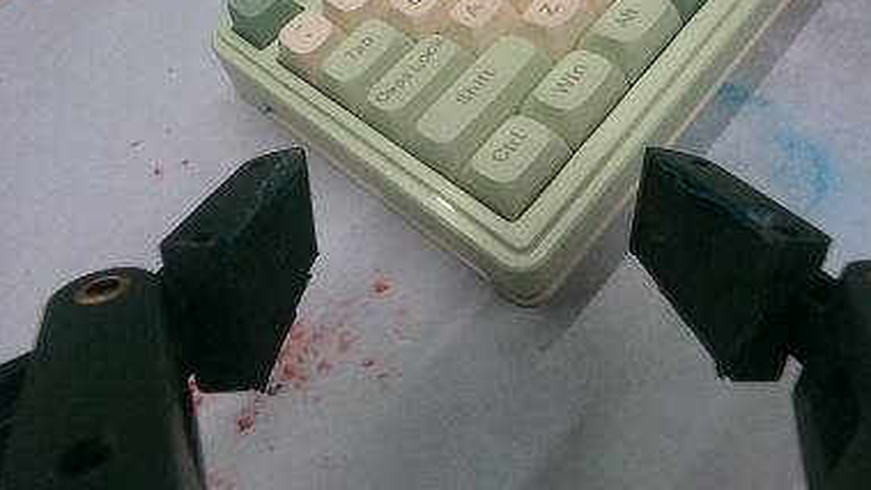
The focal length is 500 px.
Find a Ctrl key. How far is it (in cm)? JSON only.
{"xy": [511, 171], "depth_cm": 11.2}
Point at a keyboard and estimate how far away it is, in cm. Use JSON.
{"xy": [479, 67], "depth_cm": 12.8}
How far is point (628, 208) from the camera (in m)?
0.131
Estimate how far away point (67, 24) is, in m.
0.264
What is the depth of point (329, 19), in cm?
15.2
